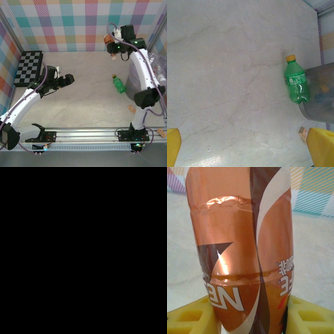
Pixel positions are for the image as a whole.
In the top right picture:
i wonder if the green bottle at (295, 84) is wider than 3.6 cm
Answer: yes
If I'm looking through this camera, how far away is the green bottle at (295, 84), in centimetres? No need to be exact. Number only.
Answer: 43
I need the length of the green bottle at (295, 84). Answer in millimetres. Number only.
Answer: 154
